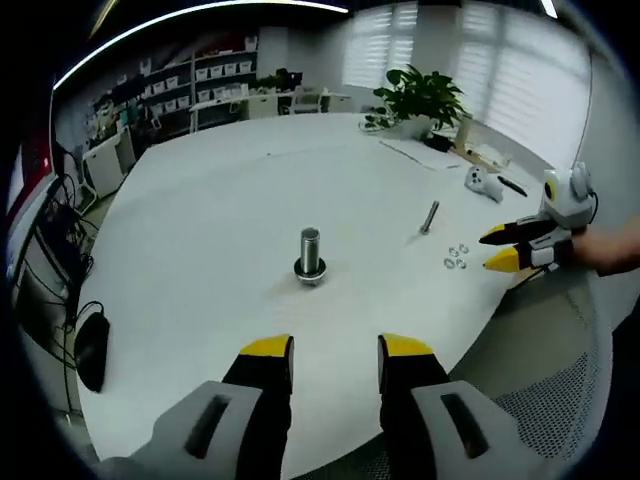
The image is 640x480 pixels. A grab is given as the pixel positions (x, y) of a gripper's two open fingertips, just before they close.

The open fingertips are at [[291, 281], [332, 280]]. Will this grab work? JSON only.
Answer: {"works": false, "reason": "misses"}

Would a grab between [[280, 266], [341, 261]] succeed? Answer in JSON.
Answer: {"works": true}

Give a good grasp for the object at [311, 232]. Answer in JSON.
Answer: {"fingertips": [[291, 257], [328, 255]]}

